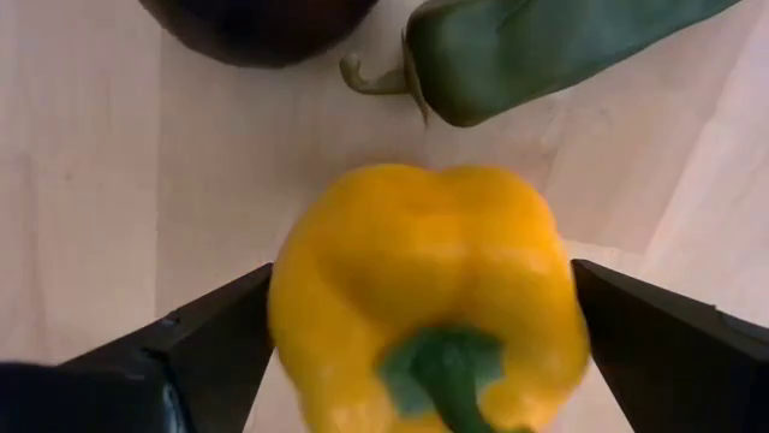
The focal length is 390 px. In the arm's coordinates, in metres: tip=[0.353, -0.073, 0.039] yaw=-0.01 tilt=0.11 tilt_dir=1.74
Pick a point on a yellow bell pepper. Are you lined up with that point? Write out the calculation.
Yellow bell pepper: pixel (428, 283)
Going straight down, the gripper lands at: (422, 283)
Offset right in the image ≈ -0.001 m
Offset up in the image ≈ 0.013 m
Image right, in the arm's axes = (cos(yaw), sin(yaw)) = (cos(-0.01), sin(-0.01)) = (1.000, -0.010)
Image up, in the arm's axes = (-sin(yaw), cos(yaw)) = (0.010, 1.000)
Move = offset right * image right + offset up * image up = -0.001 * (1.000, -0.010) + 0.013 * (0.010, 1.000) = (-0.001, 0.013) m
Goal = tip + move = (0.353, -0.073) + (-0.001, 0.013) = (0.352, -0.060) m
Length of the move = sqrt((-0.001)^2 + 0.013^2) = 0.013 m
Lined up (within 0.02 m)? 0.013 < 0.02, so yes
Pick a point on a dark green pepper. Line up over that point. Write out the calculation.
Dark green pepper: pixel (553, 48)
Going straight down, the gripper lands at: (422, 283)
Offset right in the image ≈ 0.031 m
Offset up in the image ≈ 0.061 m
Image right, in the arm's axes = (cos(yaw), sin(yaw)) = (cos(-0.01), sin(-0.01)) = (1.000, -0.010)
Image up, in the arm's axes = (-sin(yaw), cos(yaw)) = (0.010, 1.000)
Move = offset right * image right + offset up * image up = 0.031 * (1.000, -0.010) + 0.061 * (0.010, 1.000) = (0.032, 0.061) m
Goal = tip + move = (0.353, -0.073) + (0.032, 0.061) = (0.385, -0.012) m
Length of the move = sqrt(0.032^2 + 0.061^2) = 0.069 m
Lined up to begin with (within 0.02 m)? 0.069 >= 0.02, so no
